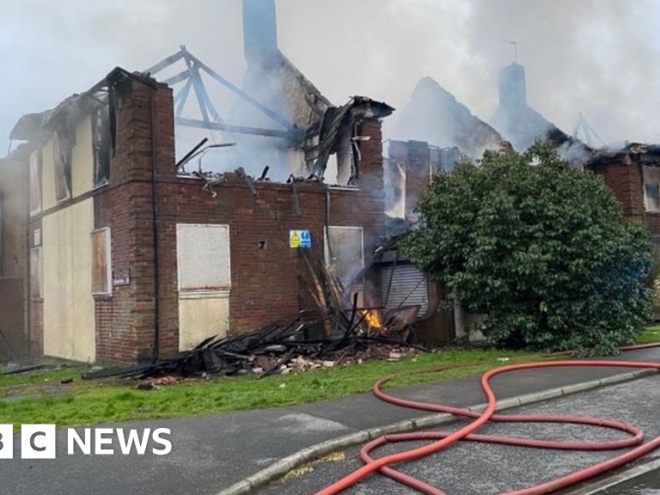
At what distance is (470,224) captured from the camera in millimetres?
12111

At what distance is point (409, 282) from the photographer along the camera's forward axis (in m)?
14.1

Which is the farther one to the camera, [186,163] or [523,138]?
[523,138]

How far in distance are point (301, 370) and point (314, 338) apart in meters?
2.36

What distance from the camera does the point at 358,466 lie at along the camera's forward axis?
4925mm

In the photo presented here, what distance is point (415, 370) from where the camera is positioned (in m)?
9.44

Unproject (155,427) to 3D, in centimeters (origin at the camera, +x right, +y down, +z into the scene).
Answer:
(-167, 174, 622)

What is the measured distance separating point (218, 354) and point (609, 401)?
630 cm

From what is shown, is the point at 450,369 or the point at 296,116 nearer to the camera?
the point at 450,369

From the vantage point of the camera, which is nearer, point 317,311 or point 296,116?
point 317,311

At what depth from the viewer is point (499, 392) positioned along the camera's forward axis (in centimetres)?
741

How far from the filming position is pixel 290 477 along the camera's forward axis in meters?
4.75

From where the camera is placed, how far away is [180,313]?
1201 centimetres

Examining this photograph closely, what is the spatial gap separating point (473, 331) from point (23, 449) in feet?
31.3

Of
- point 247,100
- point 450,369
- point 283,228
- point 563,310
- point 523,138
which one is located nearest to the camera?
point 450,369

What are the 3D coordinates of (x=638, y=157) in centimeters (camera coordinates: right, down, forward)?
(980, -285, 1984)

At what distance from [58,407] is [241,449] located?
10.8 ft

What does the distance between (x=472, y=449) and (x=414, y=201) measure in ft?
46.3

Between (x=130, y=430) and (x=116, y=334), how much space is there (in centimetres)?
651

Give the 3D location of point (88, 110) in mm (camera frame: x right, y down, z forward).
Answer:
(-5164, -2931, 13855)

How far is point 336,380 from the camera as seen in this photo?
8840 millimetres

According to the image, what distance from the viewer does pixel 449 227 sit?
12.3m

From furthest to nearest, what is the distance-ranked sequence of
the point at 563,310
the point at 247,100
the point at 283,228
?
the point at 247,100 > the point at 283,228 > the point at 563,310
